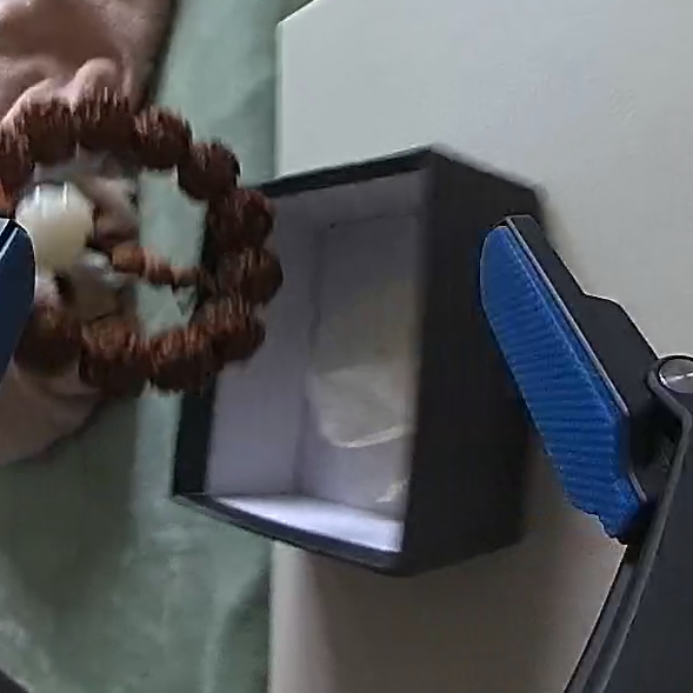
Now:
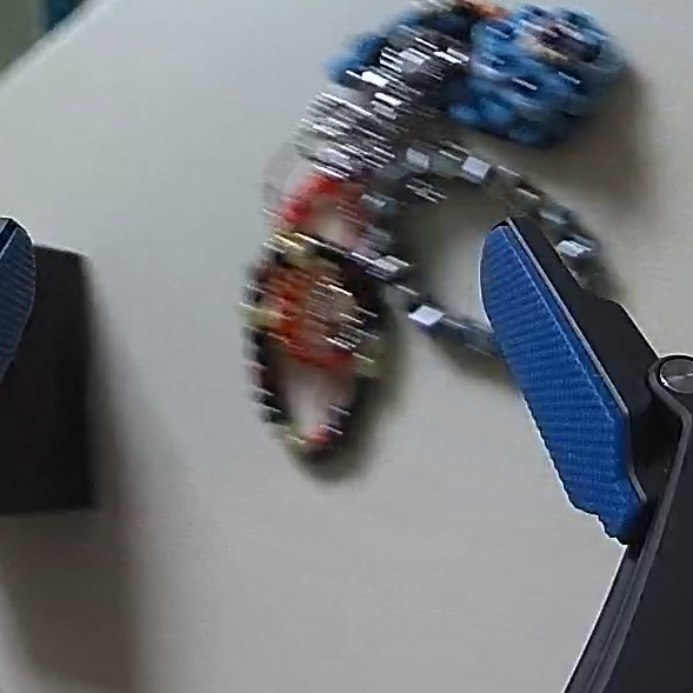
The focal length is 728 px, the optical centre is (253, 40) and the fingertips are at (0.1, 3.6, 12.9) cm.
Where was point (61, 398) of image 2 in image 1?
[494, 386]
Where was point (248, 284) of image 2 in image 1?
out of view
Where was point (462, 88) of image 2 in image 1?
out of view
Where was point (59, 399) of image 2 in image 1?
[492, 387]
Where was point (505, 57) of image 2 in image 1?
out of view
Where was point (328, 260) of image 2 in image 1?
out of view
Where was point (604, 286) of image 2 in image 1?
out of view
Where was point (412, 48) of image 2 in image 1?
out of view
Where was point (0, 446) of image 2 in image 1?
[438, 466]
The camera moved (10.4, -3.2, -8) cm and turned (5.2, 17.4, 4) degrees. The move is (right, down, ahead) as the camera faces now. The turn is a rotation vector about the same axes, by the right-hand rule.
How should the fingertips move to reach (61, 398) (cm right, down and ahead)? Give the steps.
Same point in image 1: (494, 386)
Lens distortion: too large to triangulate
Depth by eye ≈ 26.6 cm
Right of the camera ≈ -7.9 cm
Down from the camera ≈ 14.7 cm
Offset = (right, down, depth) - fingertips = (-7.9, 14.7, 26.6) - (0.1, 3.6, 12.9) = (-8.0, 11.1, 13.7) cm
Between the fingers? no
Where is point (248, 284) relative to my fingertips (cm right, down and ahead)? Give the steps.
Same point in image 1: out of view, so can't triangulate
Depth by eye ≈ 24.6 cm
Right of the camera ≈ -0.2 cm
Down from the camera ≈ 8.6 cm
Offset = (right, down, depth) - fingertips = (-0.2, 8.6, 24.6) - (0.1, 3.6, 12.9) = (-0.3, 5.0, 11.7) cm
Between the fingers? no
